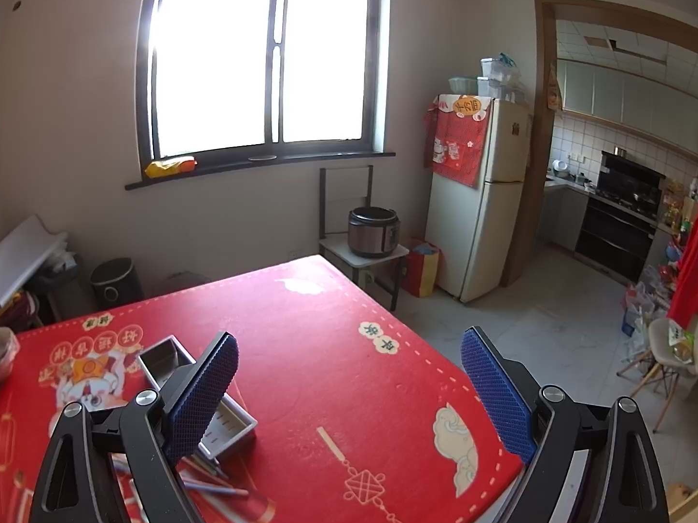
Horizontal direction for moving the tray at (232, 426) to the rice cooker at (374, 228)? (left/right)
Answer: right
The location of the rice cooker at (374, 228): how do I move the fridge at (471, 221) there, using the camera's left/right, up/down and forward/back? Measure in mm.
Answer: left by 635, then down by 75, then back by 248
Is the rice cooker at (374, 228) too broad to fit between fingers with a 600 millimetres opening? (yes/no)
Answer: No
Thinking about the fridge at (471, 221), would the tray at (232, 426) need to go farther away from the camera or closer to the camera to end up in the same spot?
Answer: farther
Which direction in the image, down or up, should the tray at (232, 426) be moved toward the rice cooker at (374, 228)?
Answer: up
